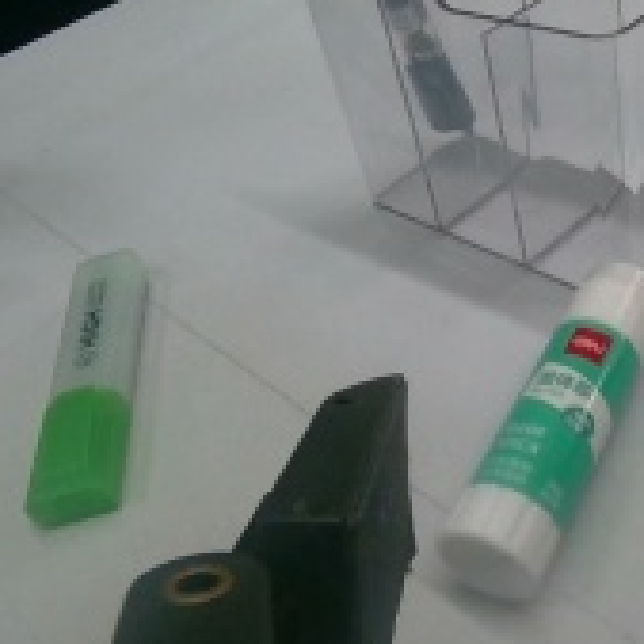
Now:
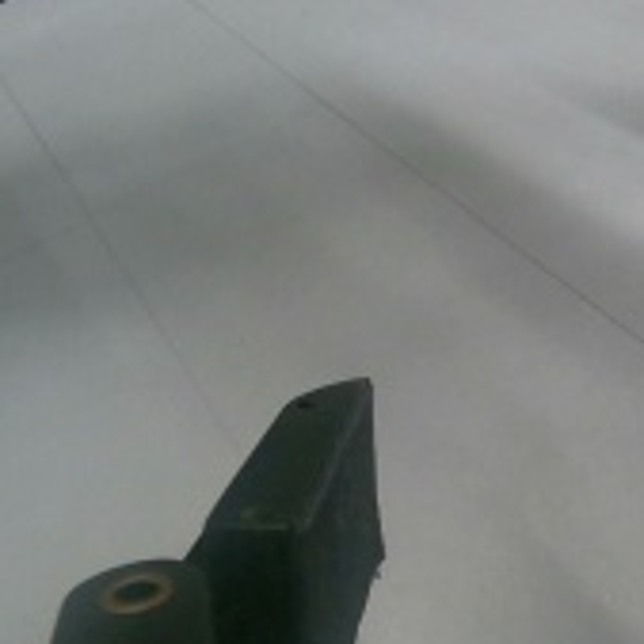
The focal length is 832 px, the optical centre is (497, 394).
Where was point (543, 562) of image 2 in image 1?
hidden
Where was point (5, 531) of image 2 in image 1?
out of view
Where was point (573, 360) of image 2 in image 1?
[230, 417]
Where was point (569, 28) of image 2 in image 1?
[263, 145]
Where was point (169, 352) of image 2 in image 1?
out of view
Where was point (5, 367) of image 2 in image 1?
out of view
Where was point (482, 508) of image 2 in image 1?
[147, 541]
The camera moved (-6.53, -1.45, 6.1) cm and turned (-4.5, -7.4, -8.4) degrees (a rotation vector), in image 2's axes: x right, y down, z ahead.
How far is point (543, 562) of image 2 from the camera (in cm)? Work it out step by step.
In image 1: hidden, so can't triangulate
Depth by eye ≈ 16.5 cm
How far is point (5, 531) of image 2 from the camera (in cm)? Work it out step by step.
In image 1: out of view, so can't triangulate
Depth by eye ≈ 19.3 cm
